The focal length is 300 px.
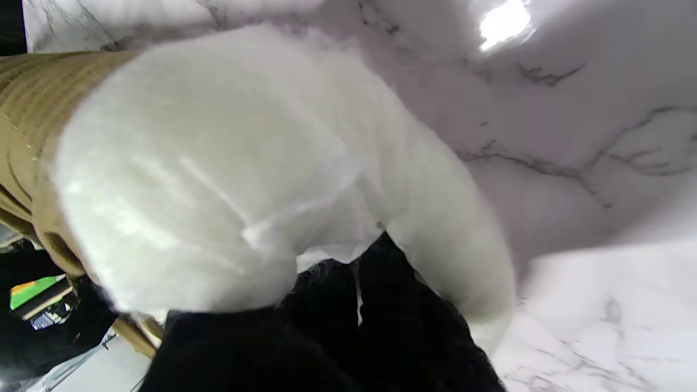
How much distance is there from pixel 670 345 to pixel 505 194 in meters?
0.10

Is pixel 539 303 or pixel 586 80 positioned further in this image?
pixel 539 303

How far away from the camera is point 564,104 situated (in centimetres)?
9.8

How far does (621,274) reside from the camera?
0.392 ft

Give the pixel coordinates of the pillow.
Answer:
(228, 175)

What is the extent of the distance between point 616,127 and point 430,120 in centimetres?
6.0

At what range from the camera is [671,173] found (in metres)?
0.09

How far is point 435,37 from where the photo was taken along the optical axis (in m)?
0.11

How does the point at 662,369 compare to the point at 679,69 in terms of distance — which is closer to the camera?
the point at 679,69

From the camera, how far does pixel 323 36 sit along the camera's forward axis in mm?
127

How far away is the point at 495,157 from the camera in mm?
119

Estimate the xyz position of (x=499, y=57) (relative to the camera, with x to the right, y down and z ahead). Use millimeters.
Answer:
(53, -51, 100)

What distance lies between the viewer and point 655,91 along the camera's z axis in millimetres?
85

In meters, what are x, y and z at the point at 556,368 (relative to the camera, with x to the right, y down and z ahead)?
(0.122, 0.091, 0.167)

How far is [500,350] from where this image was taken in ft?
0.60

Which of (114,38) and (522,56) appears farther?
(114,38)

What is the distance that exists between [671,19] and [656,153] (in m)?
0.04

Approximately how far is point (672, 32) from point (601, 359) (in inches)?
5.84
